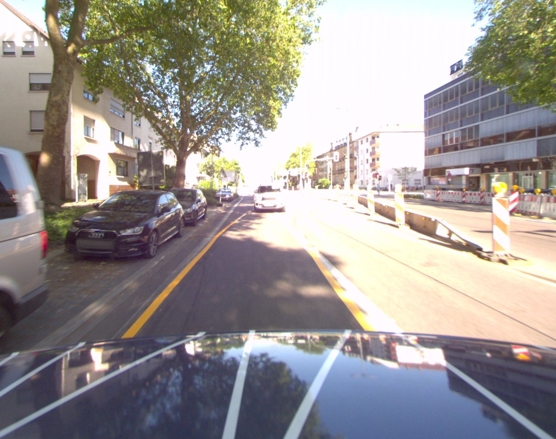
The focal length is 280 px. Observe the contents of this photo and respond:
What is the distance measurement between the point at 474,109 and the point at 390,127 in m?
32.4

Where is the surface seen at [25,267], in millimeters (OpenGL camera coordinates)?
(-2307, -443, -2437)

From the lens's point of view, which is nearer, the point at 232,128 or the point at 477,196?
the point at 232,128

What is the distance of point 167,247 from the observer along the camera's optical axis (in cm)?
764

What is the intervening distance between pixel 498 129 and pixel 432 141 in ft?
40.9

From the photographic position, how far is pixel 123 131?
28613 millimetres

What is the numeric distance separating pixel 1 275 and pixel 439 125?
178 feet

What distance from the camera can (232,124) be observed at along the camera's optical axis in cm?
2569

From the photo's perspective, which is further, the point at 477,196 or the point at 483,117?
the point at 483,117

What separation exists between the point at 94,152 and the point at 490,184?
46.2 meters

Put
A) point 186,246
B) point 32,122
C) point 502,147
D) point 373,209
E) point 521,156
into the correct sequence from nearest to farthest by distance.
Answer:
point 186,246 → point 373,209 → point 32,122 → point 521,156 → point 502,147

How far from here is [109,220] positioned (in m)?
5.65

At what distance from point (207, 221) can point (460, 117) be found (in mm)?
43154

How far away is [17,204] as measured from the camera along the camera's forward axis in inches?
92.4

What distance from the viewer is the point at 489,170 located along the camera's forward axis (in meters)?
38.0

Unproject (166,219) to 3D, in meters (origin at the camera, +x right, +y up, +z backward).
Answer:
(-2.65, 0.02, -6.47)

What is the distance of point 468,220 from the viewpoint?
12.7 m

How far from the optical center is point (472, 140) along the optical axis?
40.3 m

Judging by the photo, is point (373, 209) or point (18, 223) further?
point (373, 209)

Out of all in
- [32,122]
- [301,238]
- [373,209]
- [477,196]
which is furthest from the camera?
[477,196]

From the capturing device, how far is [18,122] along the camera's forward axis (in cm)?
1947

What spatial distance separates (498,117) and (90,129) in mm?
45646

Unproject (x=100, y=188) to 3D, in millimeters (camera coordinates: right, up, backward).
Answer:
(-16620, 2810, -24769)
